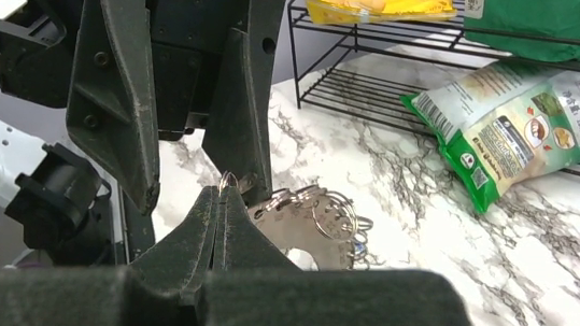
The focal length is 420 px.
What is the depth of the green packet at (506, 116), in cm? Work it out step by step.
Real size ~ 13.2 cm
Opposite edges: (481, 69), (538, 176)
Size in pixels = sqrt((538 - 481)**2 + (176 - 69)**2) = 121 px
Depth = focal length * real size / size in pixels = 420 * 13.2 / 121 = 45.8 cm
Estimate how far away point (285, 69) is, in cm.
76.4
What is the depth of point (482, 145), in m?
0.45
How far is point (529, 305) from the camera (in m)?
0.38
